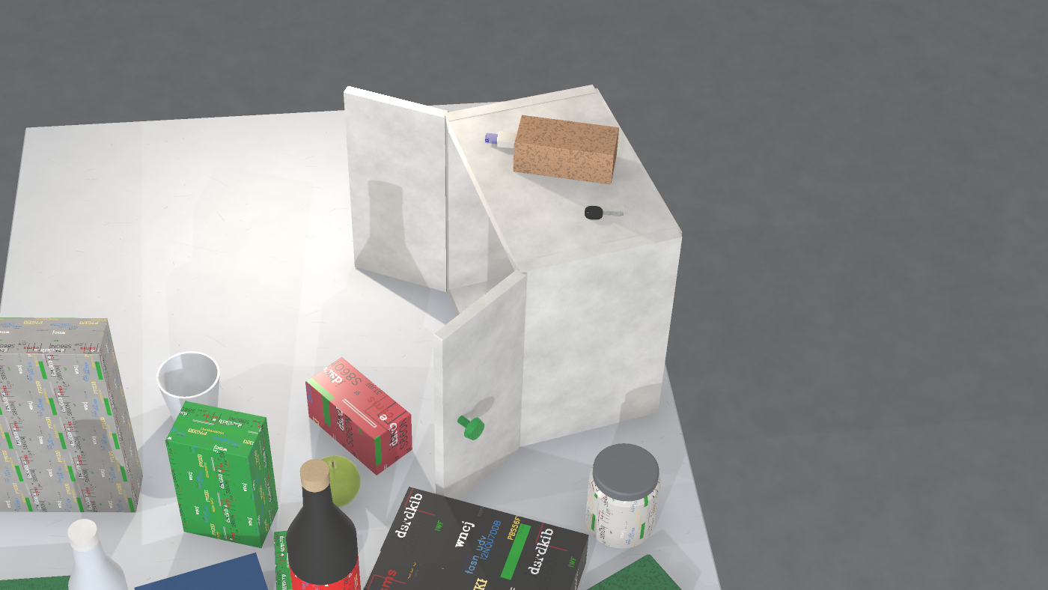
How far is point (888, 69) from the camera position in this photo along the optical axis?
4048 millimetres

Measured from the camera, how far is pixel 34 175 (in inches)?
94.66

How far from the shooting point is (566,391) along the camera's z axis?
202.0 cm

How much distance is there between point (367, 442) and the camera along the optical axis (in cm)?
199.5

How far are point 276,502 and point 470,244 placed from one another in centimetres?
45.3

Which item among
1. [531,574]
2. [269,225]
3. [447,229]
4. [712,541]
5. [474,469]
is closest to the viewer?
[531,574]

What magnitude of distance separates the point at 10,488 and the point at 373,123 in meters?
0.639

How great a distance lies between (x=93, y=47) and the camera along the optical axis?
4.014 m

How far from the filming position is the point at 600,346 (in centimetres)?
197.9

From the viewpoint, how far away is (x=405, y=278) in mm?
2264

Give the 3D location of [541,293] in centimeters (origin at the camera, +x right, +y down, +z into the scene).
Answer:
(2.1, -0.2, 187.4)

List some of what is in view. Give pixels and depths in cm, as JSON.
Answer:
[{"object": "key", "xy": [599, 213], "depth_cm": 190.9}, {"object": "cup", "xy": [189, 380], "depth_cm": 208.3}]

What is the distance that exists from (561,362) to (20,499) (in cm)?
68.0

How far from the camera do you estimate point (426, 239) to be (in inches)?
86.45

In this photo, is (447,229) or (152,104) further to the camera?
(152,104)

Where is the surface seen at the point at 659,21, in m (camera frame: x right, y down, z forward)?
(0.352, -0.709, 4.162)

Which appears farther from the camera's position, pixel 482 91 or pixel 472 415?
pixel 482 91

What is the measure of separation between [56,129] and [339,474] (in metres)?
0.863
